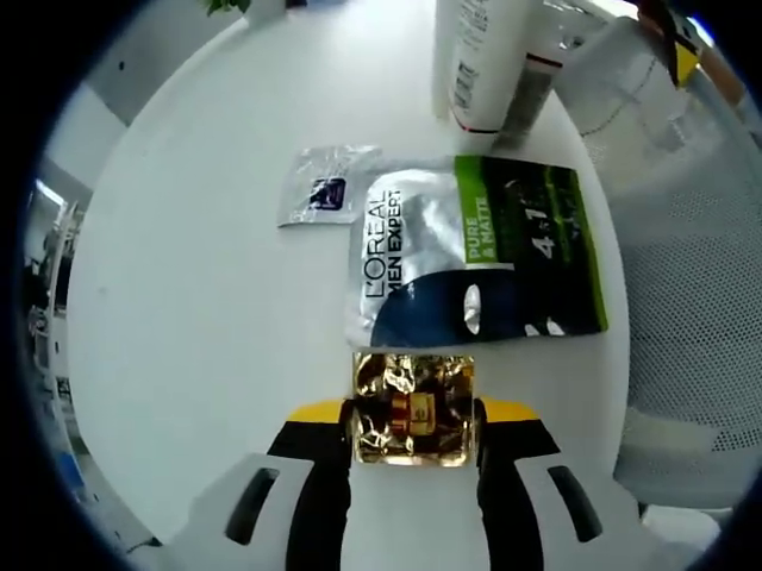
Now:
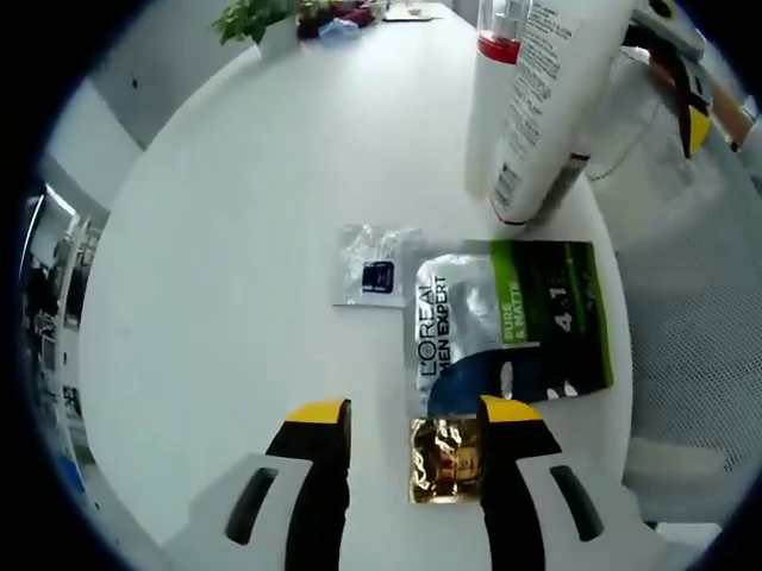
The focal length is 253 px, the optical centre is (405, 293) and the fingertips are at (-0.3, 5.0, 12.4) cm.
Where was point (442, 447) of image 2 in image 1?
[392, 391]
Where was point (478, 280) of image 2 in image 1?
[438, 193]
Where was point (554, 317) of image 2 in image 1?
[531, 239]
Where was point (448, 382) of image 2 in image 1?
[398, 306]
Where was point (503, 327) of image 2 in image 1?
[466, 244]
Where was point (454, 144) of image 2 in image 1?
[424, 76]
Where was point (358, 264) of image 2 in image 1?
[309, 183]
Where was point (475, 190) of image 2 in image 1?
[441, 112]
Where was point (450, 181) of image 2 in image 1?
[419, 110]
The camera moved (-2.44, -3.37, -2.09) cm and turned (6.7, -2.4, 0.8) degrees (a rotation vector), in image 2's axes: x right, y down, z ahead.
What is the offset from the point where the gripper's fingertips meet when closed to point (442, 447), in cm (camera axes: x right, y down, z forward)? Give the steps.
Match in image 1: (392, 391)
Lens distortion: too large to triangulate
Estimated depth: about 13.8 cm
Right of the camera: about 2.3 cm
Down from the camera: about 9.8 cm
From the fingertips = (right, down, depth) - fingertips = (2.3, 9.8, 13.8) - (-0.3, 5.0, 12.4) = (2.6, 4.8, 1.4) cm
Between the fingers? no
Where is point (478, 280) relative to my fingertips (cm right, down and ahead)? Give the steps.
Match in image 1: (438, 193)
Lens distortion: too large to triangulate
Estimated depth: about 16.6 cm
Right of the camera = (x - centre x) * depth / focal length = (478 - 405) * 16.6 / 253 = 4.8 cm
Down from the camera = (y - centre y) * depth / focal length = (280 - 293) * 16.6 / 253 = -0.9 cm
From the fingertips = (right, down, depth) - fingertips = (4.8, -0.9, 16.6) - (-0.3, 5.0, 12.4) = (5.1, -5.9, 4.2) cm
Between the fingers? no
